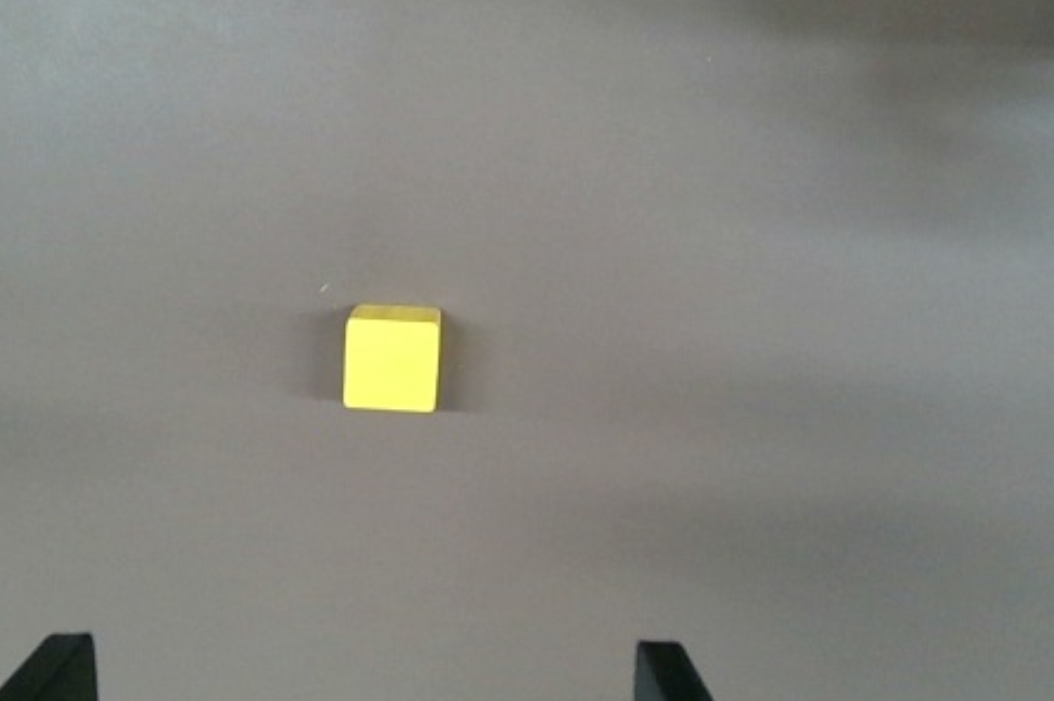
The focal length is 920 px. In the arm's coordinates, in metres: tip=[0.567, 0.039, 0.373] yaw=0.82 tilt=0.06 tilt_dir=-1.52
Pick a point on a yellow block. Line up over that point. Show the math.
Yellow block: at (389, 339)
Spot straight below the gripper: (434, 344)
Offset right in the image ≈ -0.023 m
Offset up in the image ≈ 0.003 m
Image right, in the arm's axes = (cos(yaw), sin(yaw)) = (cos(0.82), sin(0.82)) = (0.682, 0.731)
Image up, in the arm's axes = (-sin(yaw), cos(yaw)) = (-0.731, 0.682)
Move = offset right * image right + offset up * image up = -0.023 * (0.682, 0.731) + 0.003 * (-0.731, 0.682) = (-0.018, -0.015) m
Goal = tip + move = (0.567, 0.039) + (-0.018, -0.015) = (0.549, 0.024) m
Distance to move = sqrt((-0.018)^2 + (-0.015)^2) = 0.023 m
Lined up to begin with (within 0.02 m)? 0.023 >= 0.02, so no
